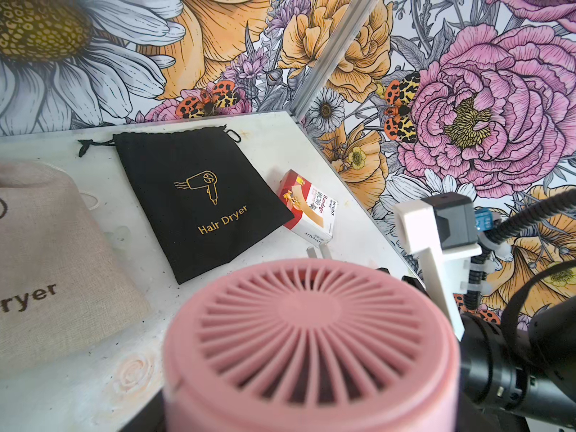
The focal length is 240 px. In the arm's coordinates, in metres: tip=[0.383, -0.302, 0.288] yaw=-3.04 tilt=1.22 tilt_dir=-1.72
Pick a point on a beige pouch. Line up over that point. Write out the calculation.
Beige pouch: at (56, 296)
Where the gripper would land: (177, 392)
Gap right in the picture ≈ -0.133 m
Gap up in the picture ≈ 0.061 m
Picture right, in the arm's axes = (cos(yaw), sin(yaw)) = (cos(-3.04), sin(-3.04)) = (-0.995, -0.101)
Picture up, in the arm's axes = (-sin(yaw), cos(yaw)) = (0.101, -0.995)
Move = gap right * picture right + gap up * picture up = -0.133 * (-0.995, -0.101) + 0.061 * (0.101, -0.995) = (0.138, -0.047) m
Target = tip + move = (0.383, -0.302) + (0.138, -0.047) = (0.521, -0.349) m
Length of the move = sqrt(0.138^2 + (-0.047)^2) = 0.146 m
Lined up to begin with (within 0.02 m)? 0.146 >= 0.02, so no
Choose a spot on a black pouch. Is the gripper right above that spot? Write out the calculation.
Black pouch: at (212, 206)
Where the gripper would land: (177, 392)
Gap right in the picture ≈ -0.022 m (measured parallel to the ground, though from here the point appears right of the landing spot)
Gap up in the picture ≈ 0.249 m
Picture right, in the arm's axes = (cos(yaw), sin(yaw)) = (cos(-3.04), sin(-3.04)) = (-0.995, -0.101)
Picture up, in the arm's axes = (-sin(yaw), cos(yaw)) = (0.101, -0.995)
Move = gap right * picture right + gap up * picture up = -0.022 * (-0.995, -0.101) + 0.249 * (0.101, -0.995) = (0.047, -0.246) m
Target = tip + move = (0.383, -0.302) + (0.047, -0.246) = (0.430, -0.548) m
Length of the move = sqrt(0.047^2 + (-0.246)^2) = 0.250 m
Lined up (within 0.02 m)? 0.250 >= 0.02, so no
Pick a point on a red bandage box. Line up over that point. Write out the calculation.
Red bandage box: at (313, 207)
Where the gripper would land: (177, 392)
Gap right in the picture ≈ 0.164 m
Gap up in the picture ≈ 0.301 m
Picture right, in the arm's axes = (cos(yaw), sin(yaw)) = (cos(-3.04), sin(-3.04)) = (-0.995, -0.101)
Picture up, in the arm's axes = (-sin(yaw), cos(yaw)) = (0.101, -0.995)
Move = gap right * picture right + gap up * picture up = 0.164 * (-0.995, -0.101) + 0.301 * (0.101, -0.995) = (-0.133, -0.316) m
Target = tip + move = (0.383, -0.302) + (-0.133, -0.316) = (0.250, -0.618) m
Length of the move = sqrt((-0.133)^2 + (-0.316)^2) = 0.343 m
Lined up to begin with (within 0.02 m)? 0.343 >= 0.02, so no
